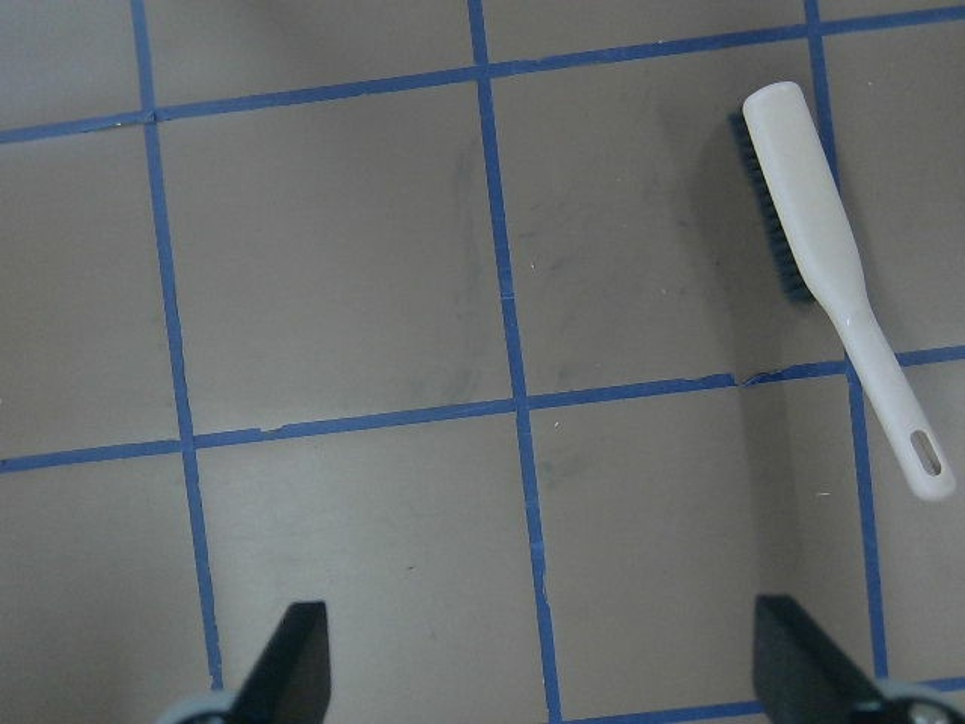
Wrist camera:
Determine how far the end effector tips are from the handle near column 923, row 460. In inches, please. Round it. Digits only.
14
